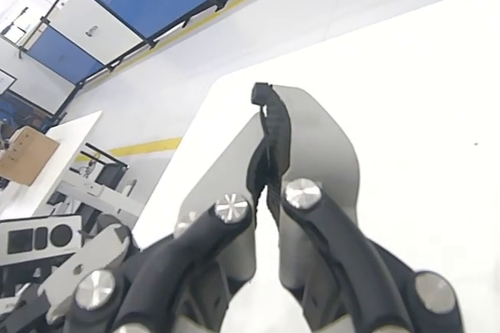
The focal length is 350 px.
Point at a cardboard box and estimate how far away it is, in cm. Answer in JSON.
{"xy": [28, 153], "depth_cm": 157.7}
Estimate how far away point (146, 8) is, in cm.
360.5
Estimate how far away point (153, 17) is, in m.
3.698
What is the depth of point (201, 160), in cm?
62.0
